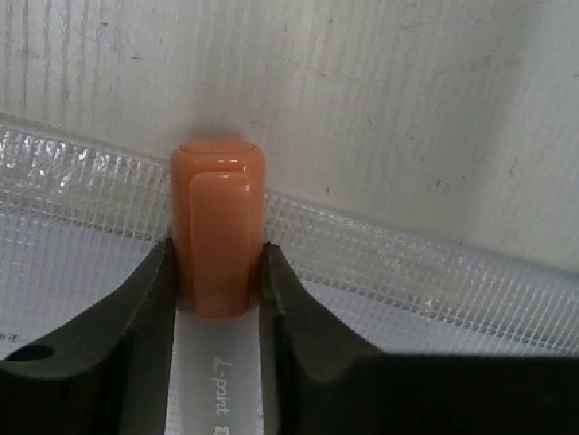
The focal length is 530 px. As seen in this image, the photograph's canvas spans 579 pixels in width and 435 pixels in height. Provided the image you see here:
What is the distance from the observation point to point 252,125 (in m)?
0.136

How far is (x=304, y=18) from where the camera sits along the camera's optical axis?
0.126 m

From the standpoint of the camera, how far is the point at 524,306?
17.1cm

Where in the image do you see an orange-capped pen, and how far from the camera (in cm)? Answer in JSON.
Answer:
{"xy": [214, 222], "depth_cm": 12.5}

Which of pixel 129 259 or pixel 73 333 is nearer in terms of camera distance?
pixel 73 333

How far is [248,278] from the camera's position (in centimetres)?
13.4

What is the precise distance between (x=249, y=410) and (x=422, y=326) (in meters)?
0.059

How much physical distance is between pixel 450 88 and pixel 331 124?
32 mm

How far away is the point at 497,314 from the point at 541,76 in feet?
0.240

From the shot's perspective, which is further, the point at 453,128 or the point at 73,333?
the point at 453,128

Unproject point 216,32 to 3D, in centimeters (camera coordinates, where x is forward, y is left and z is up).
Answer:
(12.5, 1.8, 4.5)

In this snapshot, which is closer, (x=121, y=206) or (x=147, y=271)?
(x=147, y=271)

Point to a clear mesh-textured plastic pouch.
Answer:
(14, 202)

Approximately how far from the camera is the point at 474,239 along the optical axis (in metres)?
0.161

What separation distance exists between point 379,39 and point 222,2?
4.0cm

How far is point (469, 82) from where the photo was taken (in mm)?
139

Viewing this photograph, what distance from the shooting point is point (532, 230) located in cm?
16.2

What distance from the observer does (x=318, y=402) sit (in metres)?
0.046

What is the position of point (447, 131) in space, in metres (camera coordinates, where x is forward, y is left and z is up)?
(0.144, -0.042, 0.023)
